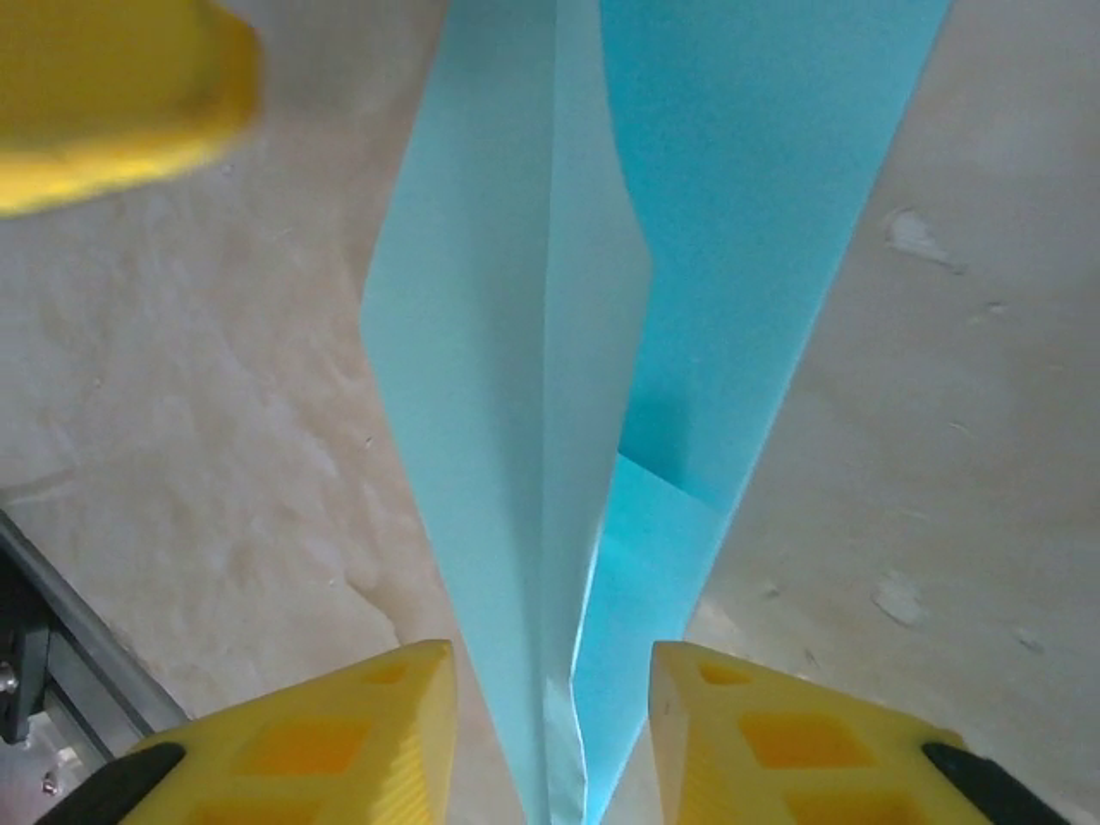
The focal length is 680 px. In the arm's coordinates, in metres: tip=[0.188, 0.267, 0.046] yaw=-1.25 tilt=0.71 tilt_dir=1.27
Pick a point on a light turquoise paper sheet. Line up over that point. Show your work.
Light turquoise paper sheet: pixel (750, 119)
Going straight down, the gripper lands at: (672, 601)
Offset right in the image ~ 0.014 m
Offset up in the image ~ 0.084 m
Image right, in the arm's axes = (cos(yaw), sin(yaw)) = (cos(-1.25), sin(-1.25)) = (0.315, -0.949)
Image up, in the arm's axes = (-sin(yaw), cos(yaw)) = (0.949, 0.315)
Move = offset right * image right + offset up * image up = 0.014 * (0.315, -0.949) + 0.084 * (0.949, 0.315) = (0.084, 0.013) m
Target = tip + move = (0.188, 0.267) + (0.084, 0.013) = (0.272, 0.280) m
Distance to move = sqrt(0.084**2 + 0.013**2) = 0.085 m
Already lined up (within 0.02 m)? 0.085 >= 0.02, so no
